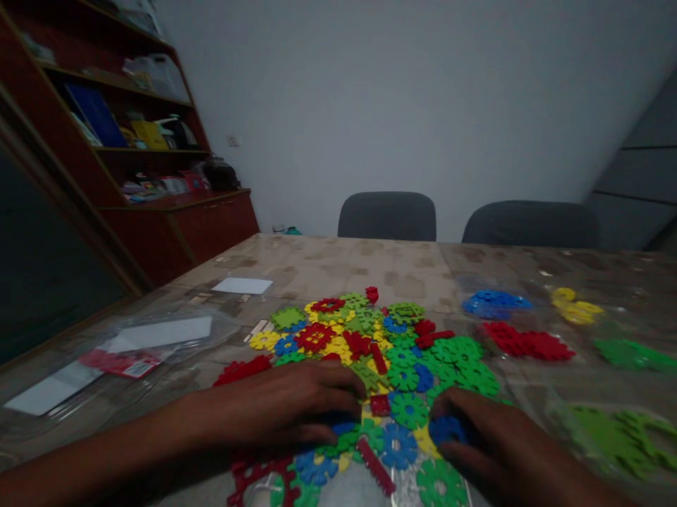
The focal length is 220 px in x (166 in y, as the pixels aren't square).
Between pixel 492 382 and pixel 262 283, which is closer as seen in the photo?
pixel 492 382

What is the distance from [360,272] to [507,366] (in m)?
0.345

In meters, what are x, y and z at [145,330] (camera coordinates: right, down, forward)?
(-0.284, 0.150, 0.357)

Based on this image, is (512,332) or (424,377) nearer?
(424,377)

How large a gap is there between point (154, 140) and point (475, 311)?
6.334 ft

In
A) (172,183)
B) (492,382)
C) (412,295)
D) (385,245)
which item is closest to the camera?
(492,382)

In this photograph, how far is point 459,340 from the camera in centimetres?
32.5

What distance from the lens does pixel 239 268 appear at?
23.00 inches

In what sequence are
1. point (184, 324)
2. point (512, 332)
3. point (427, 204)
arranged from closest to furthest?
point (512, 332)
point (184, 324)
point (427, 204)

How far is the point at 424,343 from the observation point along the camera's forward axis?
31.9 centimetres

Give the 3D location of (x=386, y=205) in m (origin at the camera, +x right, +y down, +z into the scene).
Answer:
(0.200, -0.265, 0.890)

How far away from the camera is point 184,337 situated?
0.358 m

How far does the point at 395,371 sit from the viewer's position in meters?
0.282

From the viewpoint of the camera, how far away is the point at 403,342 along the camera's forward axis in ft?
1.069

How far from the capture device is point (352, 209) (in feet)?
3.060

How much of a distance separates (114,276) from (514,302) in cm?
203.3

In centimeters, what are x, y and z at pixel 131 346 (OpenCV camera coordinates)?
(-28.9, 17.2, 34.1)

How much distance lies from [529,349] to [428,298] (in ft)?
0.579

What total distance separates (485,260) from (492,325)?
32.3cm

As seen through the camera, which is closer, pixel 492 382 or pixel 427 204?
pixel 492 382

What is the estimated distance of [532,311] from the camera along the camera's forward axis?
382 millimetres

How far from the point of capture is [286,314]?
16.10 inches

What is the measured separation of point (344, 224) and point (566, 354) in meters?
0.810
